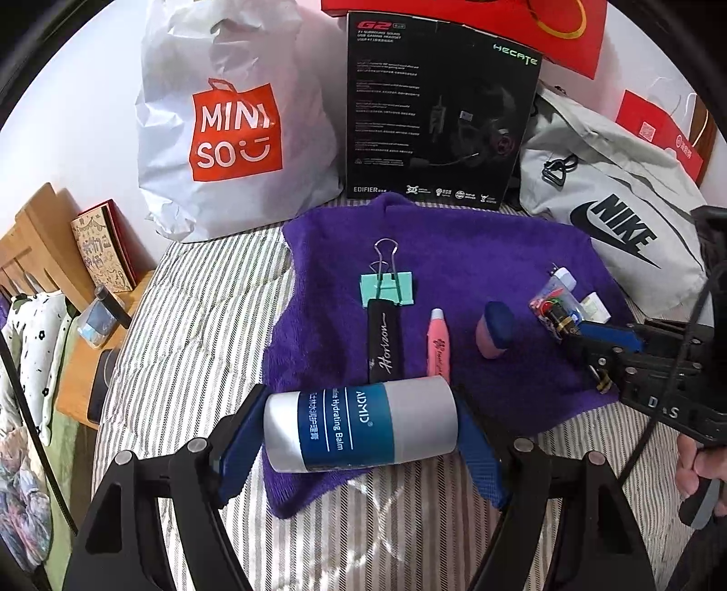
1. How far away does the black bar located at (385,343) sit from the point where this was shot? Tell me briefly.
194 mm, roughly.
2. Which has the larger depth value, the teal binder clip located at (387,286) or the silver-and-blue balm tube located at (361,423)? Answer in a sentence.
The teal binder clip is the farther one.
3. Is the pink tube located at (439,340) more in the foreground than the spot at (539,484)?
No.
4. Is the spot at (256,118) or the spot at (563,263) the nearer one? Tell me briefly.
The spot at (256,118).
5. Does the spot at (238,251) sit beyond the 430 mm mark from the camera?
No.
6. Distance from camera: which is greater, the spot at (395,458) or the spot at (486,169)? Answer in a sentence.
The spot at (486,169) is further away.
